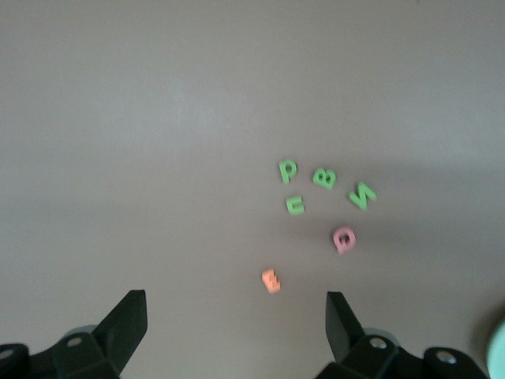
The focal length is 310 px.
You point straight at the green letters at x=324, y=178 after moving 11.5 cm right and 5.8 cm up.
The gripper's remaining advance to be level with the green letters at x=324, y=178 is 30.5 cm.
